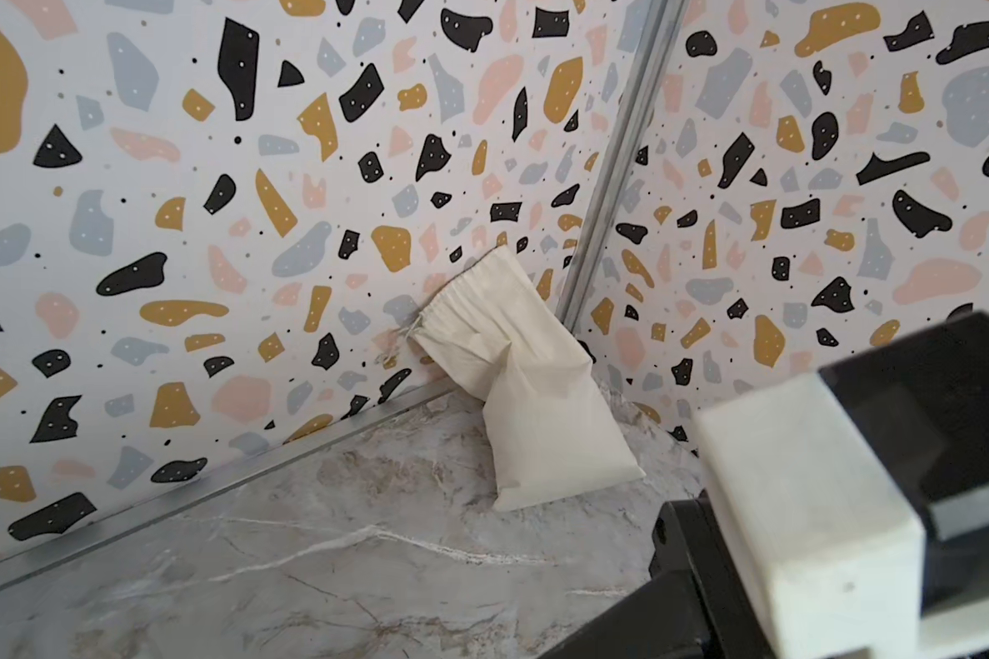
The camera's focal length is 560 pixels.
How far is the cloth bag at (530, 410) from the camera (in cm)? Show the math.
True size: about 27.3 cm
Endpoints: (462, 273), (573, 495)
Size in the image = sqrt((573 - 462)^2 + (495 - 273)^2) = 248 px
Distance from the camera = focal length * true size / size in the image = 560 * 27.3 / 248 = 61.6 cm
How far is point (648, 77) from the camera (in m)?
0.675
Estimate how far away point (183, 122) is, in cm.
37.9
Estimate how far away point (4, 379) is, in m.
0.386
